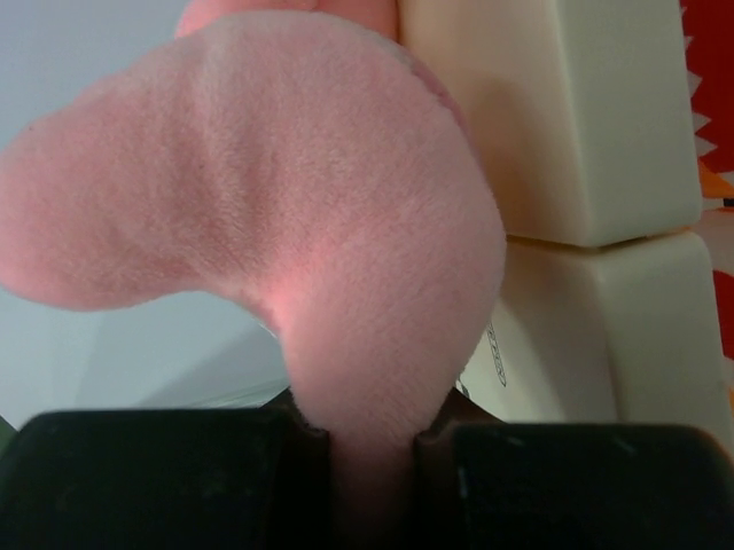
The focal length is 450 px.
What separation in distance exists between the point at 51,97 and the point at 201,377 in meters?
0.344

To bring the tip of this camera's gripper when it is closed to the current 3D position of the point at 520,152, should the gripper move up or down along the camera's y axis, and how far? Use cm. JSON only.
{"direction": "up", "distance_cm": 4.7}

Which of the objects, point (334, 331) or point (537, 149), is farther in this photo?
point (537, 149)

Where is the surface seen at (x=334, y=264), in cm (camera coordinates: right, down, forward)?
(-0.6, -0.2, 6.6)

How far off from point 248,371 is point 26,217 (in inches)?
21.32

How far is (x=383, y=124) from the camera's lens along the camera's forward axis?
67 millimetres

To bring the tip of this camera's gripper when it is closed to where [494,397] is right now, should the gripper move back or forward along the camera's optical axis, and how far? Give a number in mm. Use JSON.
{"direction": "forward", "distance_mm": 43}

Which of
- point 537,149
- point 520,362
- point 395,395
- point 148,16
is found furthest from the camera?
point 148,16

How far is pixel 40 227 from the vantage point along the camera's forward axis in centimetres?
6.4

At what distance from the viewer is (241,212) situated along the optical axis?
6.7cm

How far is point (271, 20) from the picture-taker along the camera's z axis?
69mm

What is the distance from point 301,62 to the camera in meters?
0.067

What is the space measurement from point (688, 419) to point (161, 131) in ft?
0.353

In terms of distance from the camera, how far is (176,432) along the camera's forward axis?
33 millimetres

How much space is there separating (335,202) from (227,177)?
0.016m

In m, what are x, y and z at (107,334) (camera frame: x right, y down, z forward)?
(-0.304, 0.067, 0.508)

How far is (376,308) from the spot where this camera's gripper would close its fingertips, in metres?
0.087

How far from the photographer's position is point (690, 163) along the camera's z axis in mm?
80

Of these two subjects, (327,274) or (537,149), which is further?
(537,149)

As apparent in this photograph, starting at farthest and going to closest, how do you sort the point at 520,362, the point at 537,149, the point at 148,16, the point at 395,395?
the point at 148,16
the point at 520,362
the point at 537,149
the point at 395,395

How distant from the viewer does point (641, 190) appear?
8.0 cm

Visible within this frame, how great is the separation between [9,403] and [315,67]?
0.653m

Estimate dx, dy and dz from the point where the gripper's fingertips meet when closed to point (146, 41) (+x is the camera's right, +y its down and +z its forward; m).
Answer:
(-0.192, -0.216, 0.223)

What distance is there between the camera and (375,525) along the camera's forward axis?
0.060 m

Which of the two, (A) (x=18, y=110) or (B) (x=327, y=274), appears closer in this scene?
(B) (x=327, y=274)

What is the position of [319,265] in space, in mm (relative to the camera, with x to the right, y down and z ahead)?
(-8, -2, 67)

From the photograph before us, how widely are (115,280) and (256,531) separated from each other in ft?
0.175
